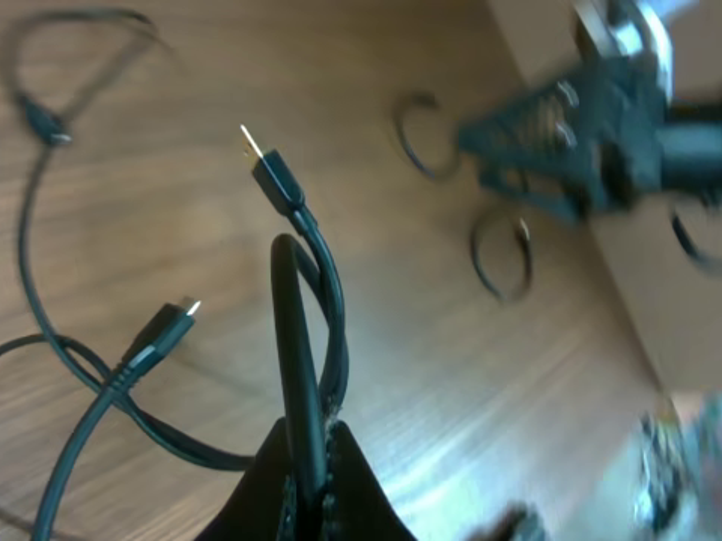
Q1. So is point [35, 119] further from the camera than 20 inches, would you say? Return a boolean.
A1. False

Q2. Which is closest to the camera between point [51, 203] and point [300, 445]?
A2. Point [300, 445].

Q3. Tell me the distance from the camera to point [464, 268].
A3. ~24.1 inches.

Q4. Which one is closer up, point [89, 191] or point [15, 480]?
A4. Point [15, 480].

